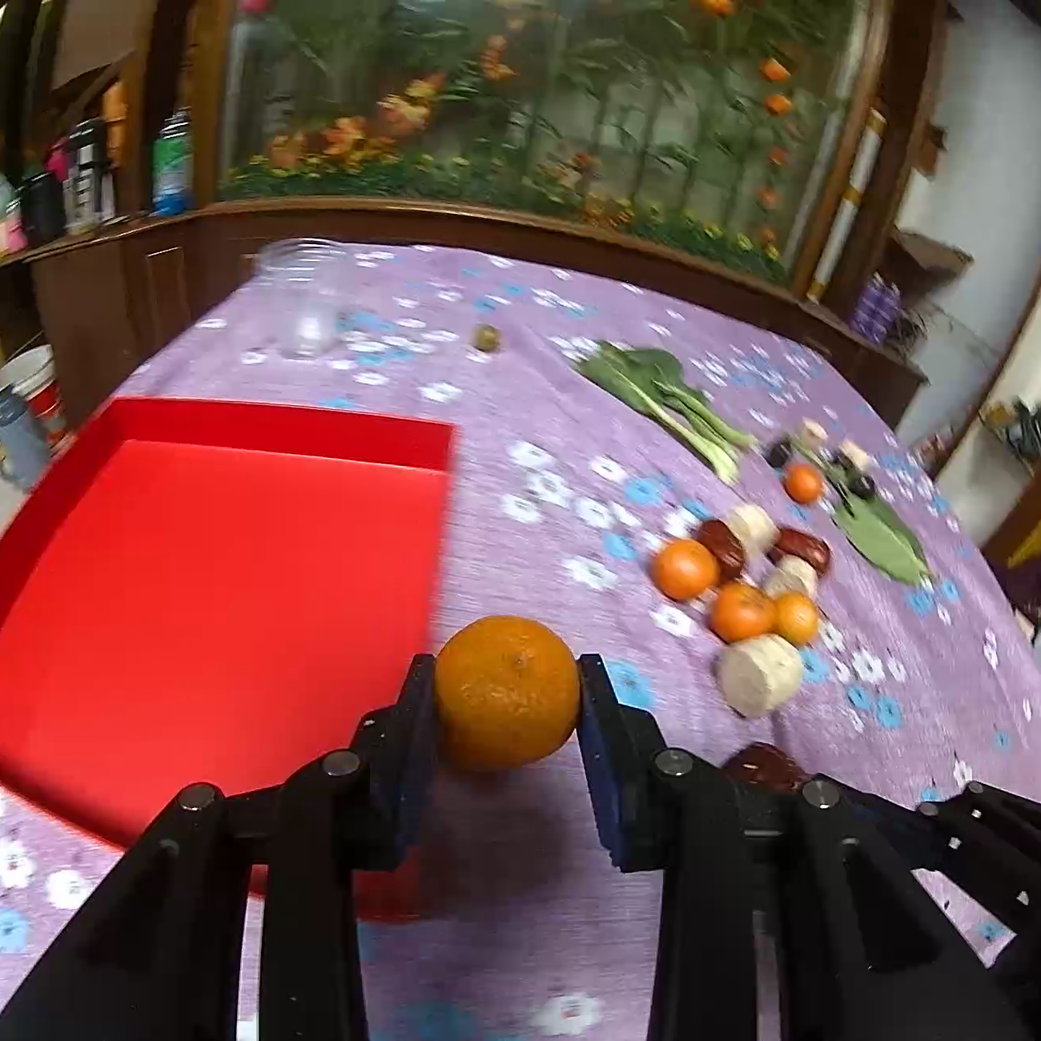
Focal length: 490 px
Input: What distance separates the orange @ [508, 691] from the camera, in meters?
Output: Estimated at 0.100 meters.
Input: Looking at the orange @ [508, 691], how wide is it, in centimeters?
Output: Something like 3.3 centimeters.
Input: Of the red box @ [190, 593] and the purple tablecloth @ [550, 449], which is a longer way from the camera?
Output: My answer is the purple tablecloth.
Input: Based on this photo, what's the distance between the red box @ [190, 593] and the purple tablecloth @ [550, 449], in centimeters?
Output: Around 23.4 centimeters, point to point.
